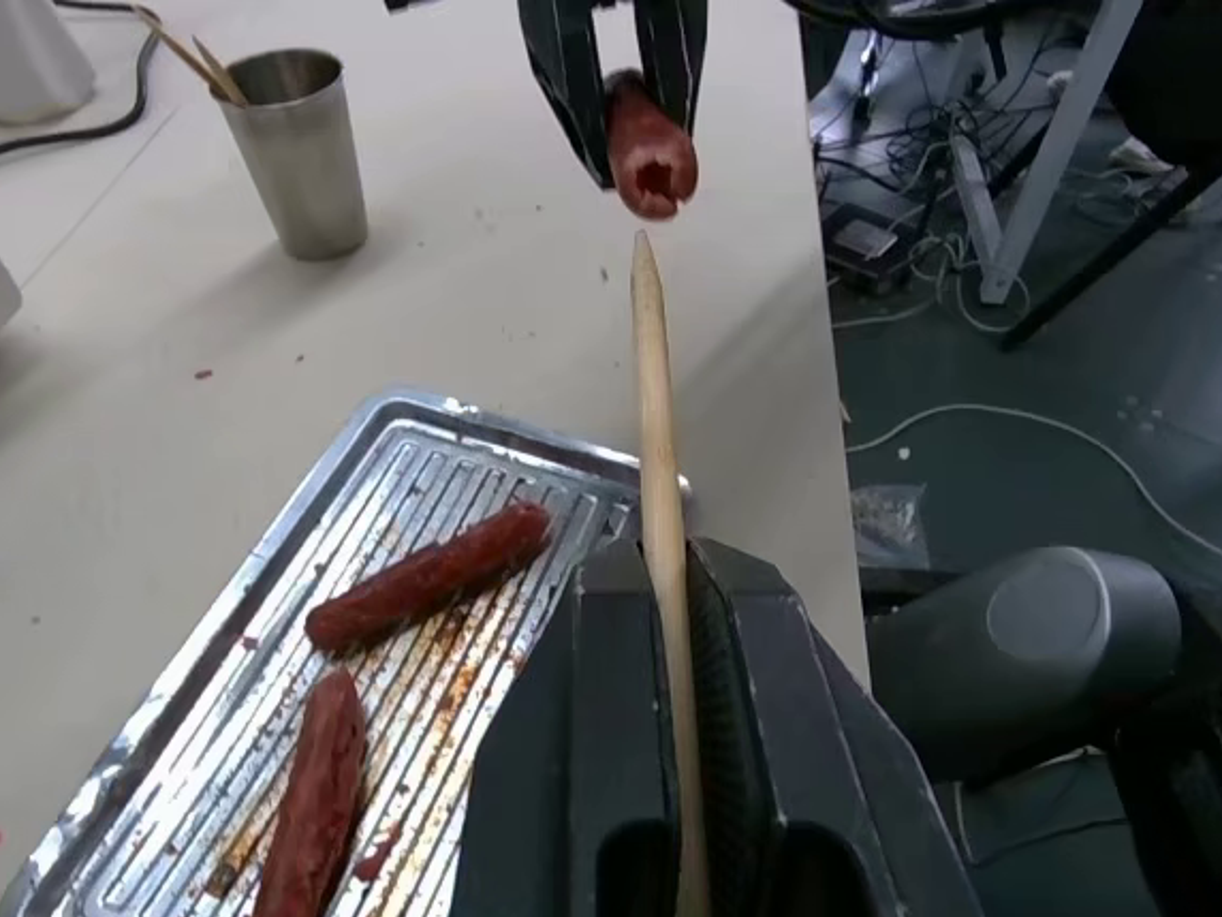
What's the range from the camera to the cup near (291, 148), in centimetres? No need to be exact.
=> 39 cm.
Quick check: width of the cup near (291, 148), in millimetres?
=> 50 mm.
